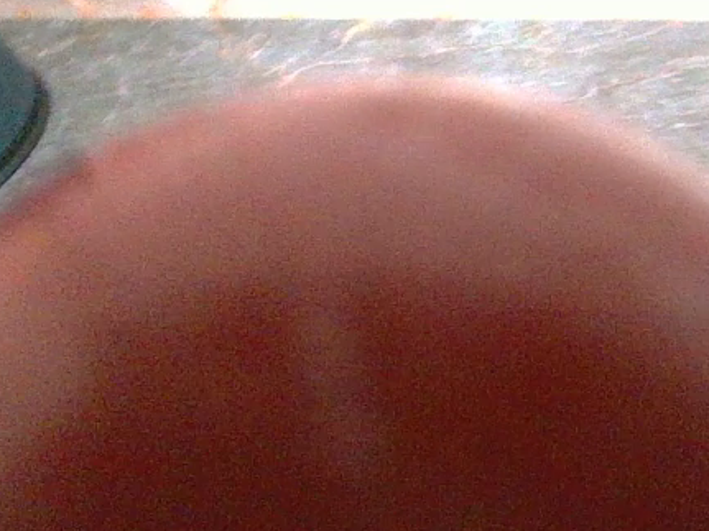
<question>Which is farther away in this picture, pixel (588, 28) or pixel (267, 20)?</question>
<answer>Pixel (267, 20)</answer>
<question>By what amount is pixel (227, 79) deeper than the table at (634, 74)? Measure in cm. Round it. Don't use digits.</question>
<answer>Nine centimetres</answer>
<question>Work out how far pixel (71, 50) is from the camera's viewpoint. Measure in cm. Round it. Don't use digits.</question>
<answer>Fifty-nine centimetres</answer>
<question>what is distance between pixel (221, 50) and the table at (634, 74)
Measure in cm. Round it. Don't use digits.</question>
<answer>Thirty-three centimetres</answer>
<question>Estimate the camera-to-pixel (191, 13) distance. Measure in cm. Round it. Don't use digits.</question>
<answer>Fifty-nine centimetres</answer>
